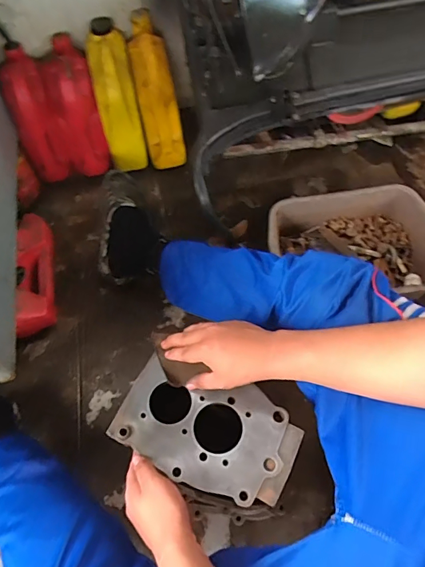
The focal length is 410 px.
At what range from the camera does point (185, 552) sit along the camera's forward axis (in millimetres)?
442

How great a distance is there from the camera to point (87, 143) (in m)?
1.024

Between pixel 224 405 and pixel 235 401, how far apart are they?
17mm

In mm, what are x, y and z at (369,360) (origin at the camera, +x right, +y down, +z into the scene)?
(176, 86, 465)

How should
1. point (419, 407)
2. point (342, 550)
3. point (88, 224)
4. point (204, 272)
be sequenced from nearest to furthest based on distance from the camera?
1. point (342, 550)
2. point (419, 407)
3. point (204, 272)
4. point (88, 224)

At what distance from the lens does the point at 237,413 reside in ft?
1.887

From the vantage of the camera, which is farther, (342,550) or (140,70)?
(140,70)

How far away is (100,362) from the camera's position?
86.5cm

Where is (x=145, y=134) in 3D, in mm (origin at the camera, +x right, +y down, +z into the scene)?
(-166, -367, 1027)

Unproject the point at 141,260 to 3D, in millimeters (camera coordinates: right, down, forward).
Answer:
(-155, -50, 907)

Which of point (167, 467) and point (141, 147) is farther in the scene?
point (141, 147)

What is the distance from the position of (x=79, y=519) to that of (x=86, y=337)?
41.2 cm

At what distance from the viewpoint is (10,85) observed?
2.876ft

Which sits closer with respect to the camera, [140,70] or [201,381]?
[201,381]

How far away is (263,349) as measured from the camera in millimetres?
521

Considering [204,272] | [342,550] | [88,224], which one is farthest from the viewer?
[88,224]

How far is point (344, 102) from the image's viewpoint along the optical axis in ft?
2.620

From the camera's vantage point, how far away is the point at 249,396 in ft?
1.914

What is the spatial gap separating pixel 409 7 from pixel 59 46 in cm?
71.6

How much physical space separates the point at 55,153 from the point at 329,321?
2.623 feet

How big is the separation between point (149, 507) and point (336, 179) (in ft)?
2.957

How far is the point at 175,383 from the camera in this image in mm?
590

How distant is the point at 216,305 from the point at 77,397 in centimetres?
36.2
